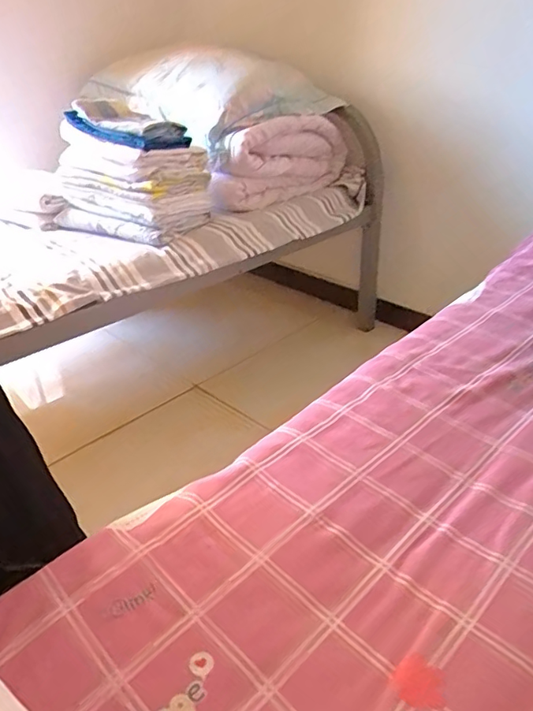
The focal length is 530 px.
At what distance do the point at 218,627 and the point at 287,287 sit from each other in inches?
72.19

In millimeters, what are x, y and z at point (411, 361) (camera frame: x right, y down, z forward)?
(187, 8, 681)

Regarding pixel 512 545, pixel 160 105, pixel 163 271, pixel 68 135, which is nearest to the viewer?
pixel 512 545

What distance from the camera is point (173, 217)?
1218 mm

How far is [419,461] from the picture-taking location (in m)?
0.546

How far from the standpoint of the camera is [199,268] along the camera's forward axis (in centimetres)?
116.0

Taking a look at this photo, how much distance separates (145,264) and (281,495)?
0.745 metres

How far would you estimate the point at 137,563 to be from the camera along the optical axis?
0.441 meters

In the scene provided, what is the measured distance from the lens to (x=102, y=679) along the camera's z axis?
364mm

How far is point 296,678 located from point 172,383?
4.420 ft

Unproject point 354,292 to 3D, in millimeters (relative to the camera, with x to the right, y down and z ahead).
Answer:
(304, -220, 1835)

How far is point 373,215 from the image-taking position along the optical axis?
5.200 feet

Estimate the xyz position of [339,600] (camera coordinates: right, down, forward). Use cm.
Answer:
(5.7, 19.2, 41.6)

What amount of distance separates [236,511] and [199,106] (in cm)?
115.5

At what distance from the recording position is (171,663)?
37.3cm

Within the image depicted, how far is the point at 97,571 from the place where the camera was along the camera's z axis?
0.435 meters

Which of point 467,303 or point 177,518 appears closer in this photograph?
point 177,518

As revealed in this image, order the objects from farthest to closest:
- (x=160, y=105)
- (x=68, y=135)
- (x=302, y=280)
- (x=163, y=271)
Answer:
(x=302, y=280)
(x=160, y=105)
(x=68, y=135)
(x=163, y=271)

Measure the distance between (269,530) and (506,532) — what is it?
0.208 meters

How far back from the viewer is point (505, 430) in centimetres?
58.2

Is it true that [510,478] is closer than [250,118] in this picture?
Yes

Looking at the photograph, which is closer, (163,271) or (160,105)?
(163,271)

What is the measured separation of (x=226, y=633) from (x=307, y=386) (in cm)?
159.3
